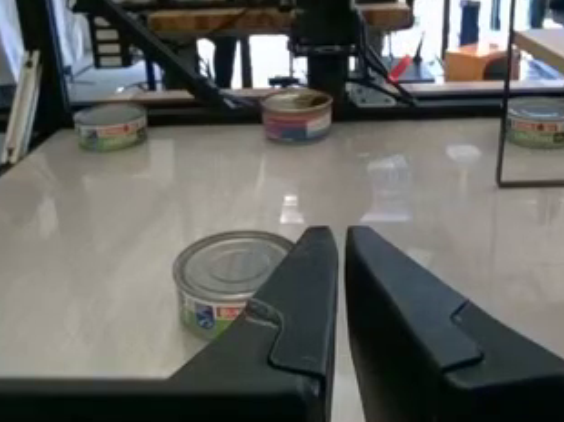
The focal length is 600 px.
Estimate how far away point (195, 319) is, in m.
0.374
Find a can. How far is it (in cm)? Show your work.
Position in the image: (226, 266)
Endpoints: (182, 319), (252, 231)
Span in the image = sqrt((252 - 182)^2 + (319 - 231)^2) = 112 px
Physical span ≈ 7.7 cm
Depth = focal length * physical span / span in the image = 600 * 7.7 / 112 = 41.2 cm
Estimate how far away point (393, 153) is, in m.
0.664
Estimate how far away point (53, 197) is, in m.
0.588
